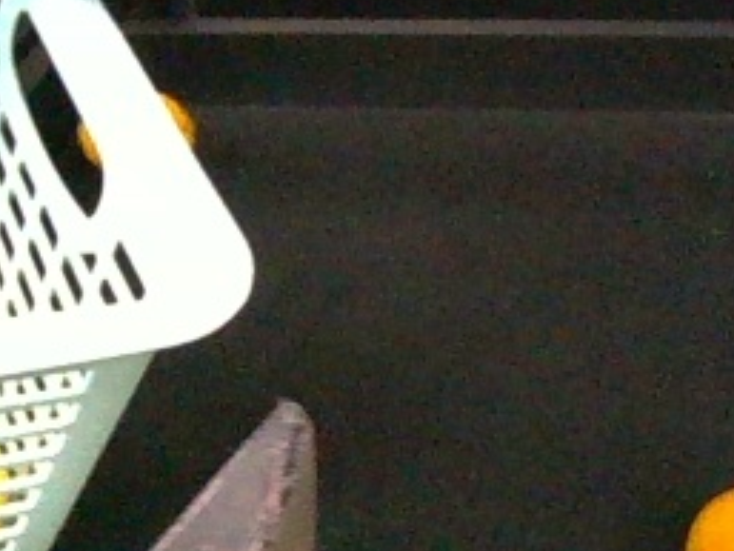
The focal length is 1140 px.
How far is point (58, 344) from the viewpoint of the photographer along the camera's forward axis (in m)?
0.281

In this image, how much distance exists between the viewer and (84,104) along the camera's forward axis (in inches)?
15.14

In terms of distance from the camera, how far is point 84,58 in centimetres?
39.3

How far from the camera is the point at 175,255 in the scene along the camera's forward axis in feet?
1.055

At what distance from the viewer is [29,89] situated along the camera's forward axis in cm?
47.2

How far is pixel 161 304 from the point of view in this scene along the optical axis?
11.85 inches

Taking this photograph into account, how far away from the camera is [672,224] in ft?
2.609

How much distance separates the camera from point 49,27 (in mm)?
410
